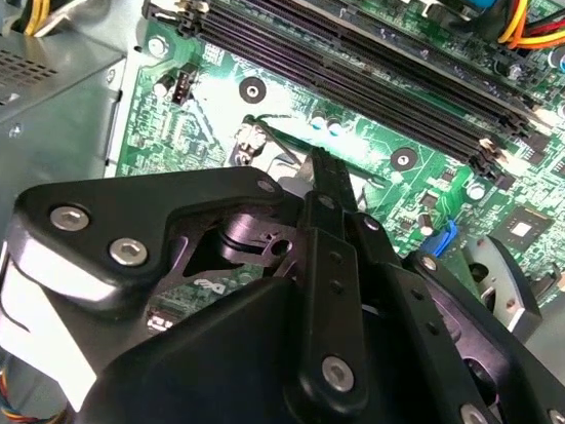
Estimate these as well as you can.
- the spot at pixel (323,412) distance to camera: 2.4 in
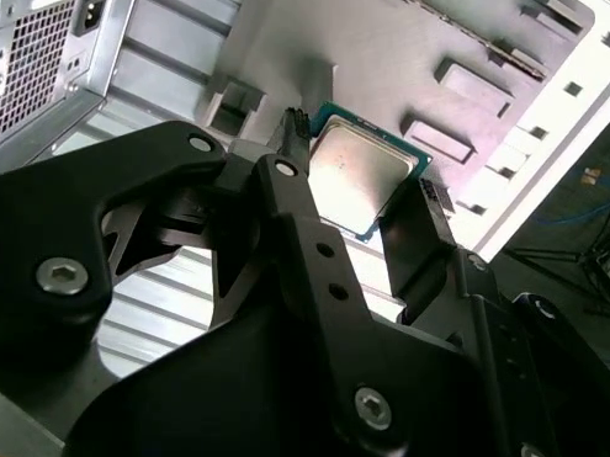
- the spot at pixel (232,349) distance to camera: 2.8 in
